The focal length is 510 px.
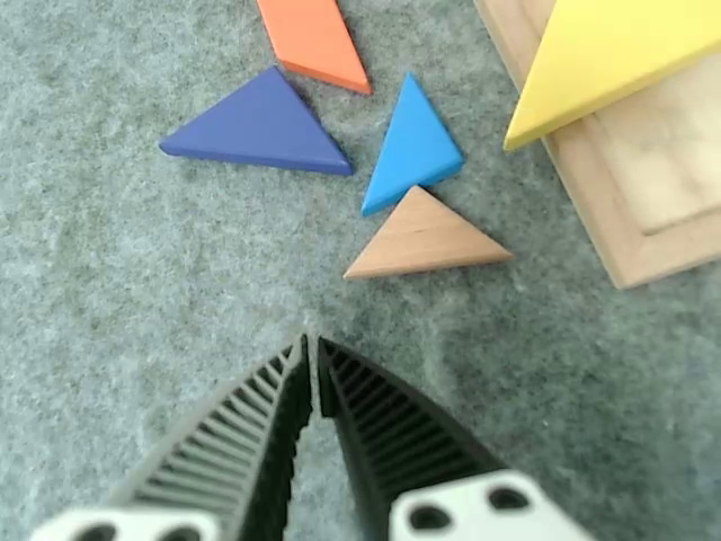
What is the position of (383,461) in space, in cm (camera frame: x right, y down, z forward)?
(0.6, 3.3, 8.6)

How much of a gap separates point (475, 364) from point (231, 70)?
0.410ft

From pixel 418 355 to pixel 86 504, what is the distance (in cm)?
10.9

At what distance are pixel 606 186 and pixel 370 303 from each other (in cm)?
7.2

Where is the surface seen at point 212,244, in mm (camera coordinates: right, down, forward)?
(-43, -7, 162)

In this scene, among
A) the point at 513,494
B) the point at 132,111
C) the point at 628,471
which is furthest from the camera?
the point at 132,111

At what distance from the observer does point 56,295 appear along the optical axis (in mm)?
168

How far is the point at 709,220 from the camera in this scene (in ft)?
0.438

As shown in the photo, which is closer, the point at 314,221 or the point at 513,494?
the point at 513,494

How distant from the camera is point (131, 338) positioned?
161 mm

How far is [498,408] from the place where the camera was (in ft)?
0.456

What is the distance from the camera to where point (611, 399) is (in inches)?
5.32

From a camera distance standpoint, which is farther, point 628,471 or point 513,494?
point 628,471

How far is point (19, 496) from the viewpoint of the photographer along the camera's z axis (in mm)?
159

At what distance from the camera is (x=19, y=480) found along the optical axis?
0.524 feet

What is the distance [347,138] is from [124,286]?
0.280ft

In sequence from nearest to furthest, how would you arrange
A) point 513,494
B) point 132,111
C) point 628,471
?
point 513,494, point 628,471, point 132,111

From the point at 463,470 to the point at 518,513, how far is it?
1.3 centimetres

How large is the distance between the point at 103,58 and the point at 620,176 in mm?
176

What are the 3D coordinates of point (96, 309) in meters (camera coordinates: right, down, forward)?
(-0.081, 0.014, 0.165)

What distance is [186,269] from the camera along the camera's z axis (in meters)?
0.162

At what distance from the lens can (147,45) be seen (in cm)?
18.4
